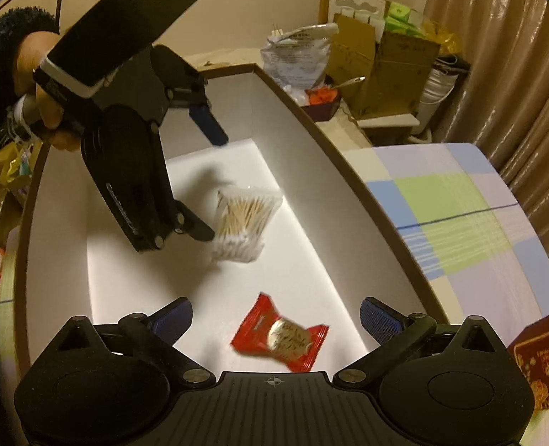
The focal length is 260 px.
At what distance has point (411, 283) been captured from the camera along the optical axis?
130 mm

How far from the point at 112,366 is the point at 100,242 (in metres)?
0.243

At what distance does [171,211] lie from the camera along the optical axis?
5.85 inches

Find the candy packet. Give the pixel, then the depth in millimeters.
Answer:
[282,339], 182 millimeters

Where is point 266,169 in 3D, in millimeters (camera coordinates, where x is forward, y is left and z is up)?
(302, 9, 62)

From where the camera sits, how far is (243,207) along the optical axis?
25.7cm

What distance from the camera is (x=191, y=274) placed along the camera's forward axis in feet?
0.756

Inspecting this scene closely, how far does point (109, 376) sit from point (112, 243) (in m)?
0.236

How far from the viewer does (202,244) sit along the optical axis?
24.8 centimetres

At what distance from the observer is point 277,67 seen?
842 mm

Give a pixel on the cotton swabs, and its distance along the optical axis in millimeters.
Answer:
(244, 223), 244 millimeters

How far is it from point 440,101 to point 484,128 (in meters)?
0.264

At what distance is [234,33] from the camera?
113.9 centimetres

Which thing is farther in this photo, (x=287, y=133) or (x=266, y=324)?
(x=287, y=133)

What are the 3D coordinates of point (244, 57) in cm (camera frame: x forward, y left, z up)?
(115.0, 15.2, 84.4)

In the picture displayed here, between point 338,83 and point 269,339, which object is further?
point 338,83

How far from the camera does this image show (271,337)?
182 mm

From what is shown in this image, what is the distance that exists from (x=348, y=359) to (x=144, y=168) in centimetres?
20.5

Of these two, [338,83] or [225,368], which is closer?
[225,368]
